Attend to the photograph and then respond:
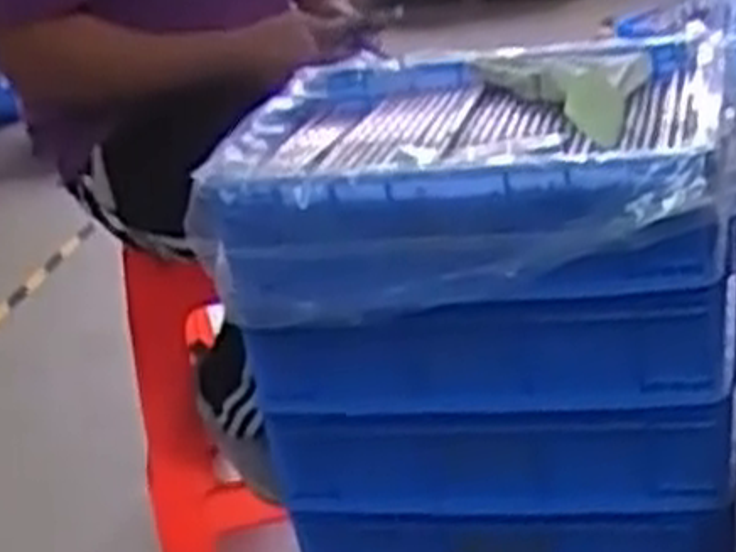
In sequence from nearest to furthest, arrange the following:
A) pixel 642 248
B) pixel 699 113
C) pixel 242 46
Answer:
pixel 642 248, pixel 699 113, pixel 242 46

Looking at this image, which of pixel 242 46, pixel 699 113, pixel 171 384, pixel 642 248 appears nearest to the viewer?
pixel 642 248

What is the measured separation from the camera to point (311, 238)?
1.081m

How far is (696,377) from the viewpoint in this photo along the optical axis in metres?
1.023

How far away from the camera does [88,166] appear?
1.605 meters

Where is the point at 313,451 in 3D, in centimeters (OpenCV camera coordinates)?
(-4.7, 15.2, 115.2)

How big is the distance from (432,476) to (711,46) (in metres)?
0.426

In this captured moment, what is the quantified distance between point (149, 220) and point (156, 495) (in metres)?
0.370

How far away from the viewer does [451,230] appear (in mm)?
1018

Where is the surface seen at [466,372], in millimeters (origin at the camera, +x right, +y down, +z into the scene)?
(79, 77, 1069)

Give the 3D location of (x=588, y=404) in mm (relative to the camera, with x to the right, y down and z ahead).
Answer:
(176, 102, 1055)

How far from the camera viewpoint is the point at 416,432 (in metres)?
1.114

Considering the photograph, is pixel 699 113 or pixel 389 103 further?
pixel 389 103

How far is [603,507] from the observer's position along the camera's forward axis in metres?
1.087

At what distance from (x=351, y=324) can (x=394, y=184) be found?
0.118 meters

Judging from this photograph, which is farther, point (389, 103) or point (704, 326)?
point (389, 103)

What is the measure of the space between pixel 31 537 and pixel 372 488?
1.015m

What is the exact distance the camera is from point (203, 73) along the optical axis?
1490 mm

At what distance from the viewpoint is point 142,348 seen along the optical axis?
5.682ft

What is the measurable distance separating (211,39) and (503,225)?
1.843 feet

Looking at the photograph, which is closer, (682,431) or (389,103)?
(682,431)

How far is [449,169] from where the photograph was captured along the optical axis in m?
1.056

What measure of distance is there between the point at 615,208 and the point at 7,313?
81.61 inches
